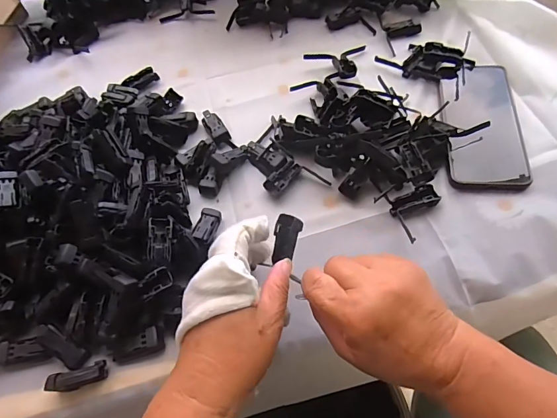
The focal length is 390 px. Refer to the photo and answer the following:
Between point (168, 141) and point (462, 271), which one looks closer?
point (462, 271)

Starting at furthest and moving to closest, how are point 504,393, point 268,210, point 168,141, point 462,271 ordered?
point 168,141 → point 268,210 → point 462,271 → point 504,393

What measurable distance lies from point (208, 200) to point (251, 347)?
8.00 inches

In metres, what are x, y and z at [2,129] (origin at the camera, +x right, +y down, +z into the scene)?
(-0.310, -0.089, 0.438)

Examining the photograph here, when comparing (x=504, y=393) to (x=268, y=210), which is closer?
(x=504, y=393)

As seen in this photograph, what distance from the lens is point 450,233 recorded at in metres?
0.372

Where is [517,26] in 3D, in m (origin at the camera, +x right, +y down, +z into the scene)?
(0.309, -0.236, 0.502)

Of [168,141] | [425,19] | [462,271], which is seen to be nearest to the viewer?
[462,271]

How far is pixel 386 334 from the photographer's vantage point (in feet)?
0.816

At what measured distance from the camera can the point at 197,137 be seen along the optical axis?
1.525 feet

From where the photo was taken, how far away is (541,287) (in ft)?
1.144

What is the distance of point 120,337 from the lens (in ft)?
1.115

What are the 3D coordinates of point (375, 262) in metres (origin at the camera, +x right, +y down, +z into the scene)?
(0.070, 0.039, 0.280)

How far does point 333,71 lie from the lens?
48.9 centimetres

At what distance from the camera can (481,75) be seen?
457mm

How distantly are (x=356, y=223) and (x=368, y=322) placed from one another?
0.162 metres

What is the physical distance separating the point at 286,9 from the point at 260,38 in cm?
6.2

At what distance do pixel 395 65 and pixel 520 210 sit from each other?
0.224 meters

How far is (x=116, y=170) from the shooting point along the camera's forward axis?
0.399 metres

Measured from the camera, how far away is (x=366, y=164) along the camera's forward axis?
408 millimetres

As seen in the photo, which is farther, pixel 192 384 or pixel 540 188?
pixel 540 188

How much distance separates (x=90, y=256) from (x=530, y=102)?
0.488m

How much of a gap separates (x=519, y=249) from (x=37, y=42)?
0.666m
